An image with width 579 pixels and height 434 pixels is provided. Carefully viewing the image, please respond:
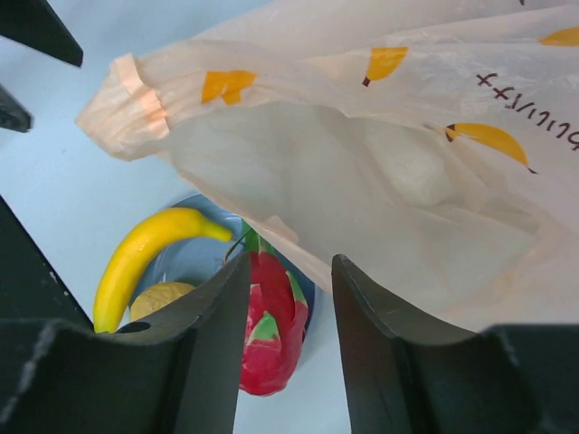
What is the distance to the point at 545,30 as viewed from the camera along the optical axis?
24.7 centimetres

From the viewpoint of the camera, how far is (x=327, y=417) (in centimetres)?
36.0

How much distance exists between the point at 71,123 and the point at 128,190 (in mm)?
113

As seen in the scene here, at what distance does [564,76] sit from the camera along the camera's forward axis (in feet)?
0.644

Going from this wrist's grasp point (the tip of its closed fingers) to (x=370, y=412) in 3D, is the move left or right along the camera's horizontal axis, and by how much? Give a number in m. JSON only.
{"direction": "right", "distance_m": 0.020}

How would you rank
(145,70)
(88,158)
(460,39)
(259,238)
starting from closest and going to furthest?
(145,70) → (460,39) → (259,238) → (88,158)

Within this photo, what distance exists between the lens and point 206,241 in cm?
38.3

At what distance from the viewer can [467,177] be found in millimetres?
352

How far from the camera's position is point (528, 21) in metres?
0.250

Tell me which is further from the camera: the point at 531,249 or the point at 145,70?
the point at 531,249

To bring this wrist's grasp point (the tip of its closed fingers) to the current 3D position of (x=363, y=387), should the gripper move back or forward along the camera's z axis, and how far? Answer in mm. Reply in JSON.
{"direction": "back", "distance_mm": 66}

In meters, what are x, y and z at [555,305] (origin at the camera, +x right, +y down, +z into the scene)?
(0.256, 0.088, 0.331)

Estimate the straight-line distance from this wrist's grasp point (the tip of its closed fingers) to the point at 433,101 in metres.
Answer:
0.147

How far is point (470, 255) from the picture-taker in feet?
1.151

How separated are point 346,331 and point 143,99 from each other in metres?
0.154

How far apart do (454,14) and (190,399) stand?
30.9cm

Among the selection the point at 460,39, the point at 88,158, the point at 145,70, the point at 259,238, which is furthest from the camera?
the point at 88,158

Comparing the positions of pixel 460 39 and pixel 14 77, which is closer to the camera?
pixel 460 39

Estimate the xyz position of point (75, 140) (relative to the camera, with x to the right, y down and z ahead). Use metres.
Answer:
(-0.256, -0.088, 0.427)

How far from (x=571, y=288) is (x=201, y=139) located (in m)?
0.370

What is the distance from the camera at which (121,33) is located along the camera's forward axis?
1.405 feet

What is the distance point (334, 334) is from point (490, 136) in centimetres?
24.3

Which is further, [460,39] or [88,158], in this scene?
[88,158]

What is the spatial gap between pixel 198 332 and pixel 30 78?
1.695 ft

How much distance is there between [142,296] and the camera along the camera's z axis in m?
0.327

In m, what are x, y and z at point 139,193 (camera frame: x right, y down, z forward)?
(-0.171, -0.024, 0.408)

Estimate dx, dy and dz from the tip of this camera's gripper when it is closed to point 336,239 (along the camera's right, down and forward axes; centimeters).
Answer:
(5.0, 0.9, 21.7)
